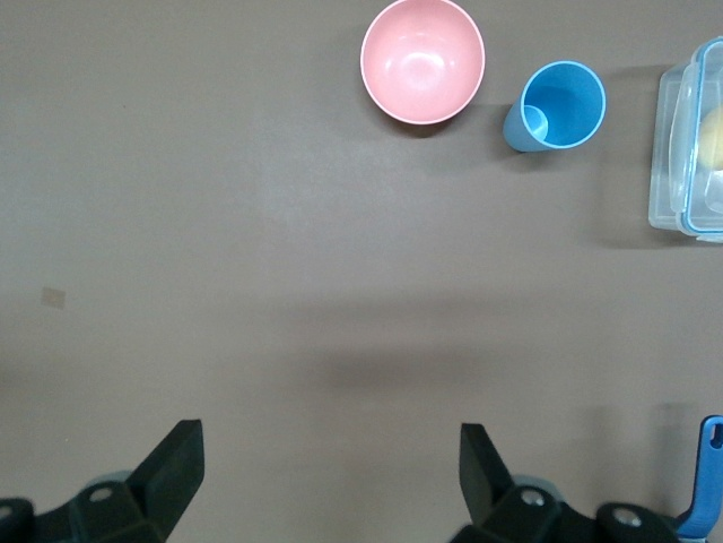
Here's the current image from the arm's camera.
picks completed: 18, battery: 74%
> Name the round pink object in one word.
Bowl
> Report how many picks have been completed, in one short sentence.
18 picks have been completed.
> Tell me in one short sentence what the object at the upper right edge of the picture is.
It is a clear plastic container with a blue-rimmed lid.
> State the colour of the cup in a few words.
Light blue
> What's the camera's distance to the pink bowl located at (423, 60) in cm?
51.2
